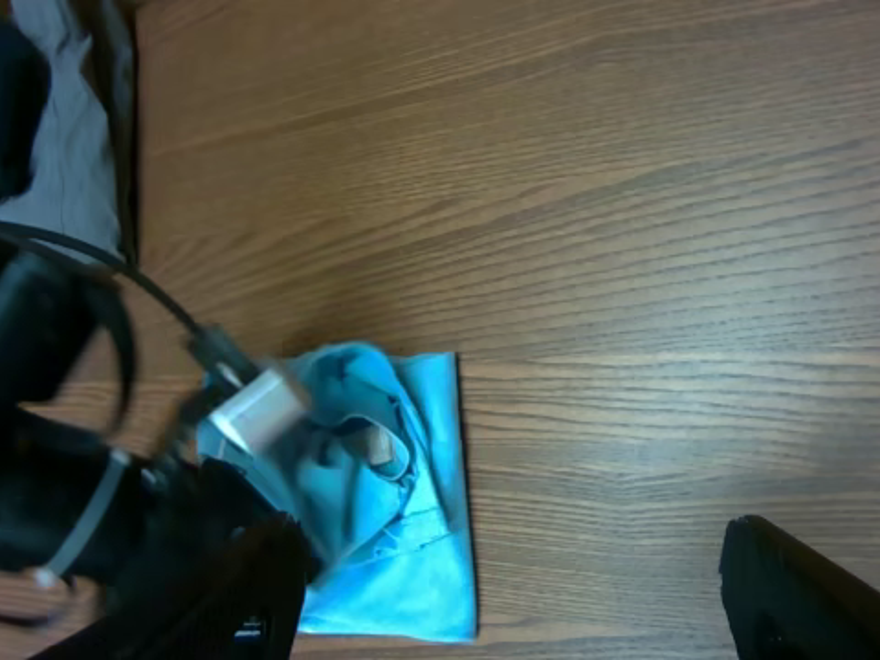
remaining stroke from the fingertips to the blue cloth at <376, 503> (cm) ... 22
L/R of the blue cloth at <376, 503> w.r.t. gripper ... left
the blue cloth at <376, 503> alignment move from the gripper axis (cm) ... 9 left; 18 down
